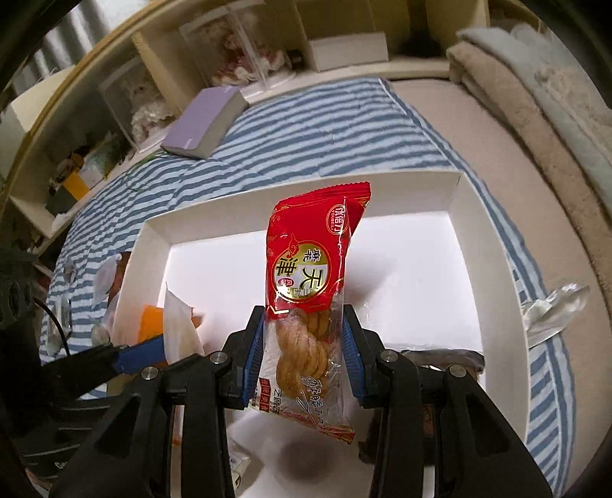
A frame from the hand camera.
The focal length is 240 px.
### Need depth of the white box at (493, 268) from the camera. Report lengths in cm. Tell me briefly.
Close to 12.7 cm.

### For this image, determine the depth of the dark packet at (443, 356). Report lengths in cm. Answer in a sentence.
It's 11.6 cm away.

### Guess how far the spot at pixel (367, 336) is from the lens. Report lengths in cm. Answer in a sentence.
Its depth is about 9.1 cm.

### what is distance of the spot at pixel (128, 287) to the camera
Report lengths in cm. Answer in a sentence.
It's roughly 18.2 cm from the lens.

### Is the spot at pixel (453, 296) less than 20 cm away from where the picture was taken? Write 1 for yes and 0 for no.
1

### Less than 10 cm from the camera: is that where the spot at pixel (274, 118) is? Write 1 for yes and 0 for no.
0

